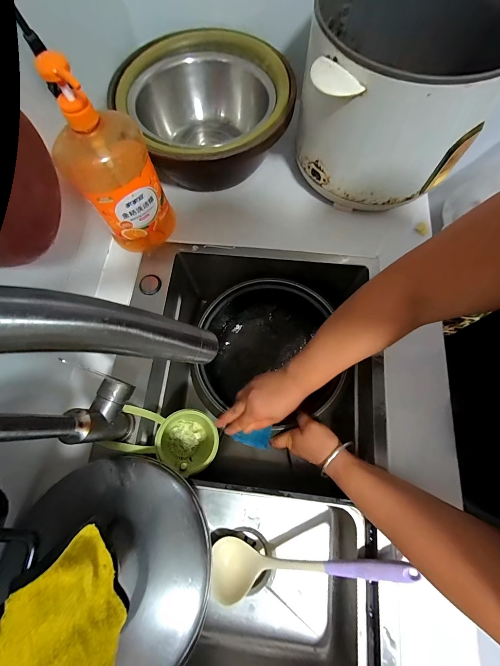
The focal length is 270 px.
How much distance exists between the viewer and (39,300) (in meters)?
0.094

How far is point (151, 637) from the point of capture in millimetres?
322

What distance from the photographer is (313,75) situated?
34.4cm

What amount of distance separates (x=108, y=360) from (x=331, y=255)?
1.418ft

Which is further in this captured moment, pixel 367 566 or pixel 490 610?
pixel 367 566

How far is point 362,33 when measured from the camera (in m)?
0.451

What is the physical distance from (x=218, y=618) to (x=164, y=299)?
524 mm

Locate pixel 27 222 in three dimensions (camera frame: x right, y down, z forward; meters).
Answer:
(-0.215, -0.107, 0.266)

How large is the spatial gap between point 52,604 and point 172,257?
46.6 cm

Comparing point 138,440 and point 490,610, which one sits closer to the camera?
point 490,610

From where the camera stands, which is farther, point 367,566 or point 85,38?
point 85,38

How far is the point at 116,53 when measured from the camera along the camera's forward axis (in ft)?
1.986

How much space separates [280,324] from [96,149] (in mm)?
442

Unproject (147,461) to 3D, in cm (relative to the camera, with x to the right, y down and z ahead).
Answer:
(-15.0, 18.8, 40.0)

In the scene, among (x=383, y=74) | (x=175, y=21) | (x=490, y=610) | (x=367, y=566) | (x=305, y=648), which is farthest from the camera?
(x=175, y=21)

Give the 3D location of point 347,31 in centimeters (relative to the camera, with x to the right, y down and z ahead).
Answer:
(16.1, -49.8, 45.3)

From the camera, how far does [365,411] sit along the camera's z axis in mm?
462

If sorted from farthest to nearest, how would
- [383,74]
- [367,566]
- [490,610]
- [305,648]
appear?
[305,648] → [367,566] → [383,74] → [490,610]

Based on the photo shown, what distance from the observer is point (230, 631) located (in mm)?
421

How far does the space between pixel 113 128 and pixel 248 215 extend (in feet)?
0.798

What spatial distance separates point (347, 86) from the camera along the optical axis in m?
0.338

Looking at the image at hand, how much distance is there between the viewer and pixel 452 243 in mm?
272

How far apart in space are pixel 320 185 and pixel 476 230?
312mm
